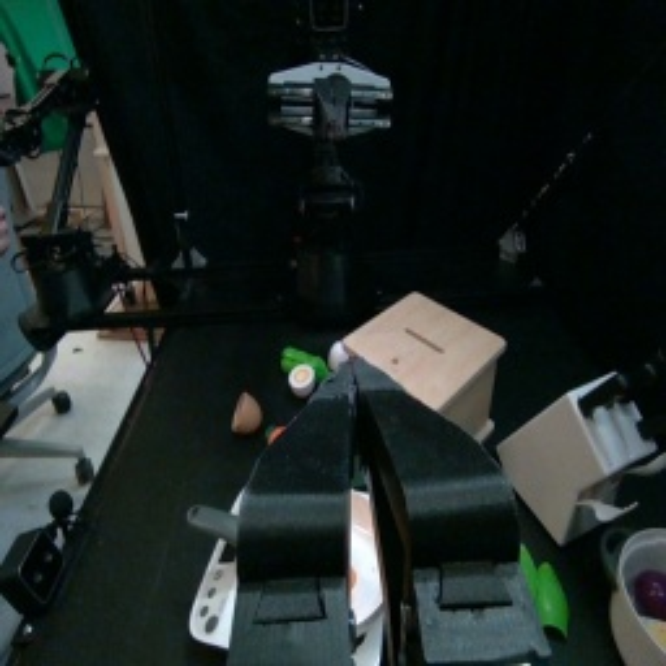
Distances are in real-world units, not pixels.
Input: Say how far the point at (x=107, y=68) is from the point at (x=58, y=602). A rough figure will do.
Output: About 28 inches apart.
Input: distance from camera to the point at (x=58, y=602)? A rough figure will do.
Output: Roughly 16 inches.
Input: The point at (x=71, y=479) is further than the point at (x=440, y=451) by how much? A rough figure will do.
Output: Estimated 49 inches.
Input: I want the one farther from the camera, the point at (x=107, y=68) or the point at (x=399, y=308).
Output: The point at (x=107, y=68), by depth.
